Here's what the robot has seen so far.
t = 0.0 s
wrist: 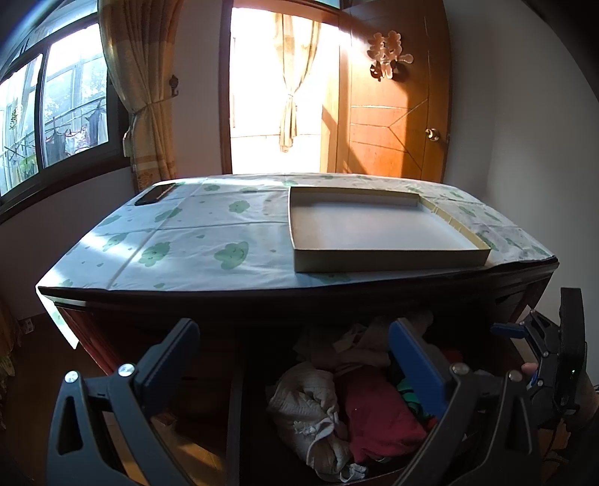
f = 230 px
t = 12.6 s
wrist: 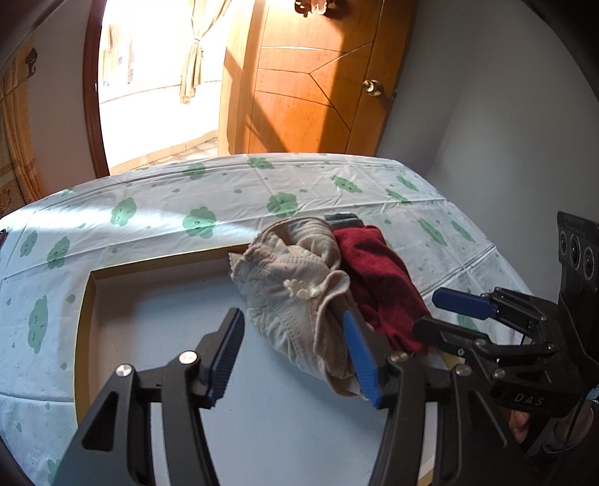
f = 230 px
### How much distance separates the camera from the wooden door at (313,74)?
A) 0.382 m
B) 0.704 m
B) 0.704 m

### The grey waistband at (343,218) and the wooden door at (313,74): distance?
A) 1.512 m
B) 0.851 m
B) 0.851 m

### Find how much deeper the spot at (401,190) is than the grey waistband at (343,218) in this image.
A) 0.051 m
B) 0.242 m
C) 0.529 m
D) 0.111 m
B) 0.242 m

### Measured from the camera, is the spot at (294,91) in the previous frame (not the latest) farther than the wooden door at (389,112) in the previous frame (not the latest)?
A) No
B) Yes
B) Yes

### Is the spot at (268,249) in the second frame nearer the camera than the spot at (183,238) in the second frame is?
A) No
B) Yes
B) Yes

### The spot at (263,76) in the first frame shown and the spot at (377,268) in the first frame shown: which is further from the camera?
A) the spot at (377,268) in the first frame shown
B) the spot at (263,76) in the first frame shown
B) the spot at (263,76) in the first frame shown

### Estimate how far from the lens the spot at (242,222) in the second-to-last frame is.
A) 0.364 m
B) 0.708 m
A) 0.364 m

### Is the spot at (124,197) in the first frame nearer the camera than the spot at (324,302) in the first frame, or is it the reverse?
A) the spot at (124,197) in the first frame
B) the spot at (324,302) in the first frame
B) the spot at (324,302) in the first frame

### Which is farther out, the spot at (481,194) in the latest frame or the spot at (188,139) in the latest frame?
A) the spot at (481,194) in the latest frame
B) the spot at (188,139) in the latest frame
B) the spot at (188,139) in the latest frame

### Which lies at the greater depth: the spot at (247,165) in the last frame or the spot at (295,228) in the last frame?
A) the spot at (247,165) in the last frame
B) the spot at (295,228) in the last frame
A) the spot at (247,165) in the last frame

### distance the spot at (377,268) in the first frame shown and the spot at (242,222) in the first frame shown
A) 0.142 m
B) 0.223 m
B) 0.223 m

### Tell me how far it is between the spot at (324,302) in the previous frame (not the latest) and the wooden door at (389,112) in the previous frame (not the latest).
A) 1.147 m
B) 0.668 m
A) 1.147 m

